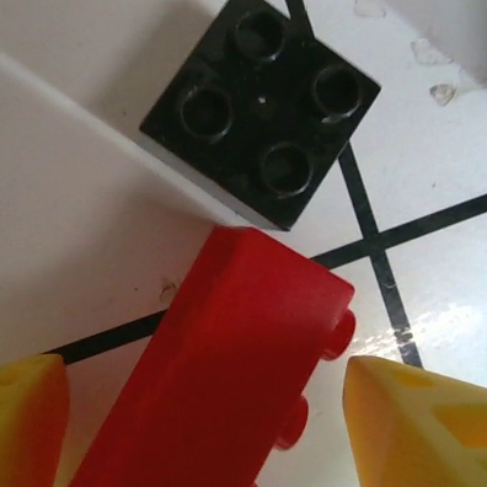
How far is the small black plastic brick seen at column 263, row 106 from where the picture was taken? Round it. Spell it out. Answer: Three inches
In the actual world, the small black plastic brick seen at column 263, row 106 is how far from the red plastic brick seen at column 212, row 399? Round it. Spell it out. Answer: Two inches
